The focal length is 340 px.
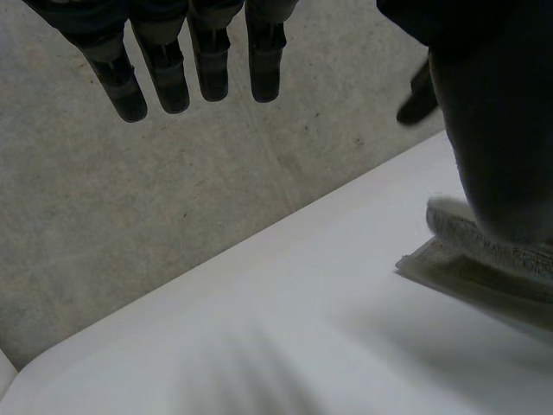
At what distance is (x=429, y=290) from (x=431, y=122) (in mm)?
689

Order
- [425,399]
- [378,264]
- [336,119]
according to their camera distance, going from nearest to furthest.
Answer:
[425,399]
[378,264]
[336,119]

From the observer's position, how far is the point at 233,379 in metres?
0.30

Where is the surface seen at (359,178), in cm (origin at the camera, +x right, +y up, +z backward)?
(18.6, 7.2, -76.6)

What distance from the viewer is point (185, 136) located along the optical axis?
63.5 centimetres

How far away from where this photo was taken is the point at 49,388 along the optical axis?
1.433 feet

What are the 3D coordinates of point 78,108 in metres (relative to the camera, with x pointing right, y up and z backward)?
(-0.334, 0.171, -0.565)

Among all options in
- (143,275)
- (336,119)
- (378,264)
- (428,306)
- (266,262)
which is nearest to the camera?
(428,306)

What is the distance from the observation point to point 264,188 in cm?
70.6

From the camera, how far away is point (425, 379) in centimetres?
22.0

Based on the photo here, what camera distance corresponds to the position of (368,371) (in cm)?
24.7

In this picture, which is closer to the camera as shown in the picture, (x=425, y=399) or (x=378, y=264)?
(x=425, y=399)

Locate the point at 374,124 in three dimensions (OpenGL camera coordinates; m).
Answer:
(0.228, 0.201, -0.795)

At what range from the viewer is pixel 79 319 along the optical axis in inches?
23.41

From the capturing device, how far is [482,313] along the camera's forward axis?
0.816ft

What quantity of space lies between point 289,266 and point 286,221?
0.726ft

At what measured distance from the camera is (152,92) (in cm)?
60.4

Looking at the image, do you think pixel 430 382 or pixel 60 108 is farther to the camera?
pixel 60 108

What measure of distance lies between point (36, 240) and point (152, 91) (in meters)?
0.32

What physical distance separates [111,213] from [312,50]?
51.9cm

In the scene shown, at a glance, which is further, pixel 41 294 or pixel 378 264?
pixel 41 294

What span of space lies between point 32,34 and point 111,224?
0.32m

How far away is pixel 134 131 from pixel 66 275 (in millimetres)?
276
